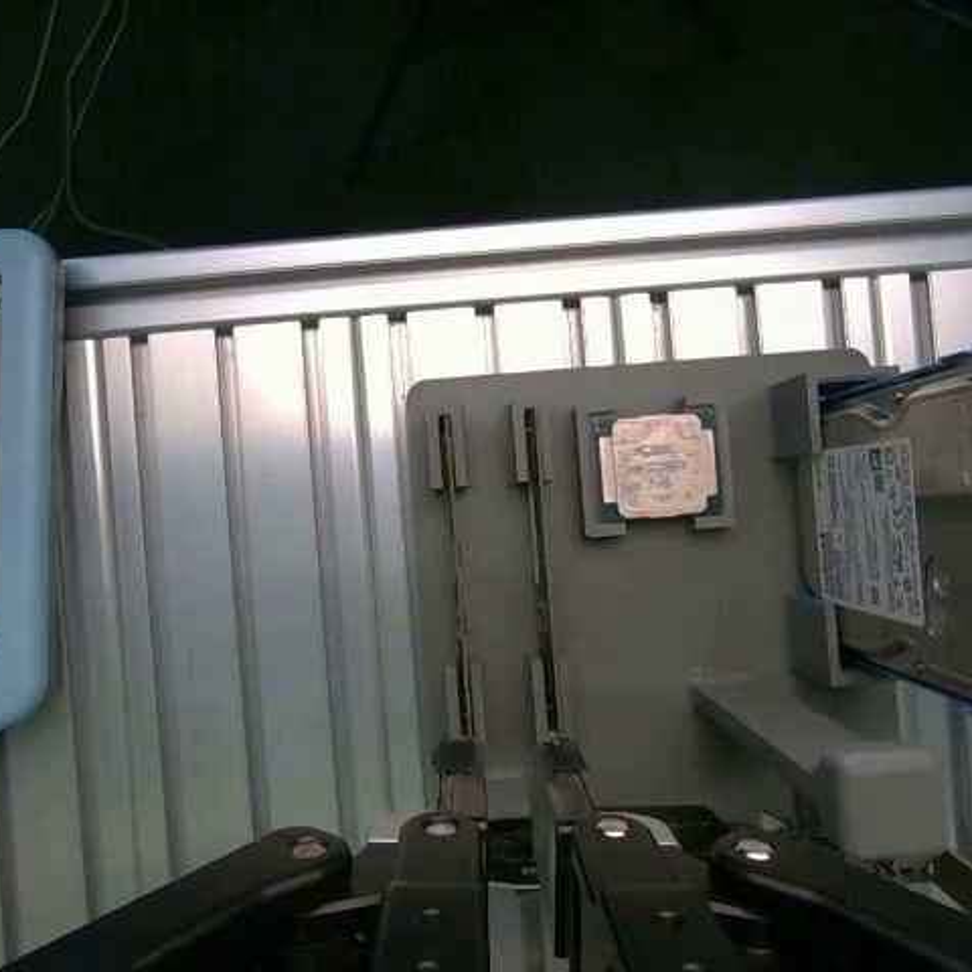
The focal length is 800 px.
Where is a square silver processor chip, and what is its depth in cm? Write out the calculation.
Location: (665, 454)
Endpoints: (655, 415), (663, 518)
Size in pixels = √((663 − 655)² + (518 − 415)²) = 103 px
Actual size ≈ 4.4 cm
Depth = focal length × actual size ÷ size in pixels = 800 × 4.4 ÷ 103 = 34.2 cm
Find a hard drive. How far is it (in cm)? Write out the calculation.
Location: (952, 557)
Endpoints: (948, 362), (953, 692)
Size in pixels = √((953 − 948)² + (692 − 362)²) = 330 px
Actual size ≈ 10.2 cm
Depth = focal length × actual size ÷ size in pixels = 800 × 10.2 ÷ 330 = 24.7 cm
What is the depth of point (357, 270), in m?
0.37
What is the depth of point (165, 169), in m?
1.21
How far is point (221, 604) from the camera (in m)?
0.36
